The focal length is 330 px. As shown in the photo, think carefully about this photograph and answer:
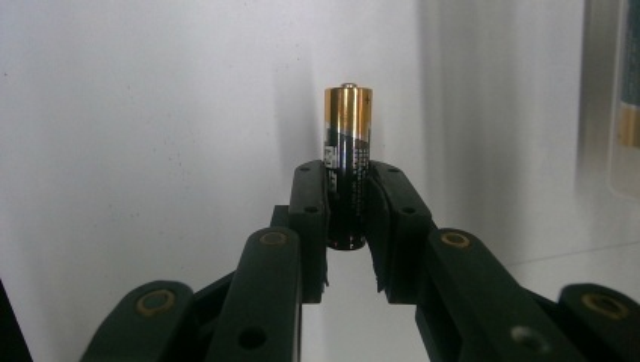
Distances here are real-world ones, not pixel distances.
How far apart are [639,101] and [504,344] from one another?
0.367 ft

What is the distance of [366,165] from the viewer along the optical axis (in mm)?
94

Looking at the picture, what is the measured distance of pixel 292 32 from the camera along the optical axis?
0.123 meters

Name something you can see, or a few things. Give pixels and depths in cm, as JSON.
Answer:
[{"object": "black-and-gold battery", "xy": [347, 169], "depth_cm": 9.3}]

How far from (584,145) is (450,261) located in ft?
0.407

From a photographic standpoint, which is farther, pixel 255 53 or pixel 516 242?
pixel 516 242

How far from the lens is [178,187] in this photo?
0.437 feet

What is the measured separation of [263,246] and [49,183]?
0.374ft

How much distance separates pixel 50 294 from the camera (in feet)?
0.458

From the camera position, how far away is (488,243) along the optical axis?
0.491 ft

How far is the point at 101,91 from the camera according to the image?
12.3cm

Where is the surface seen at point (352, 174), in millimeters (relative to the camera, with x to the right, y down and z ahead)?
(9, -2, 93)

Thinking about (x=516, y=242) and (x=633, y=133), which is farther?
(x=516, y=242)

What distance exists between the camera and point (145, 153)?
0.129 metres

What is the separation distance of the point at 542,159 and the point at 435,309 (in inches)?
4.37

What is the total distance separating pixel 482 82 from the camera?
0.133 m

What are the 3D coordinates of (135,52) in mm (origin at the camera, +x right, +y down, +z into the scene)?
(-68, -48, 121)
